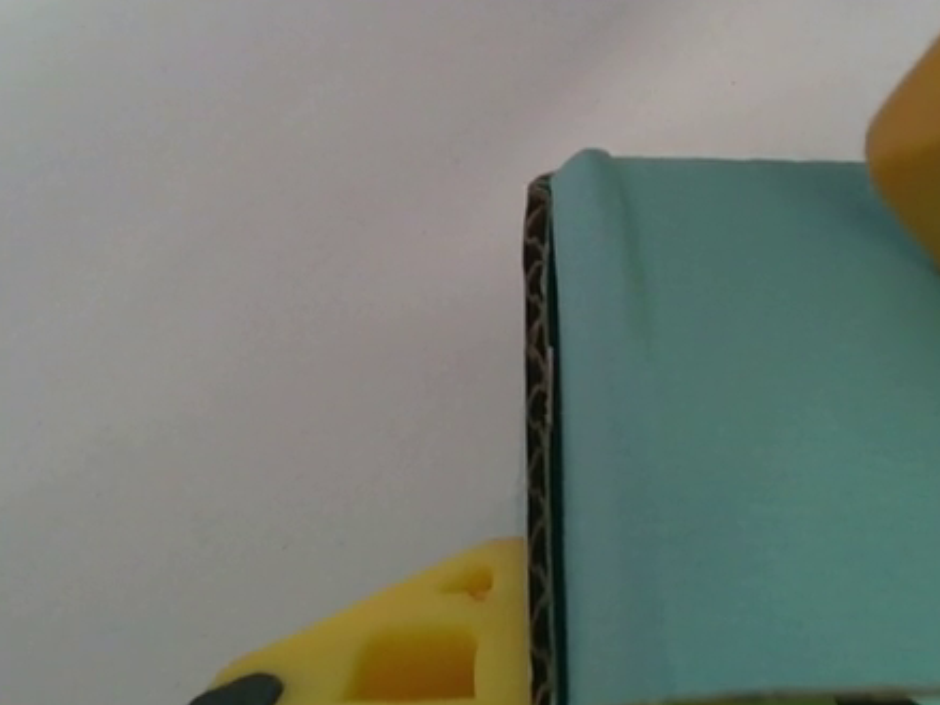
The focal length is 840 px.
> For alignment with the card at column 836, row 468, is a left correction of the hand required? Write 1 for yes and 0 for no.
0
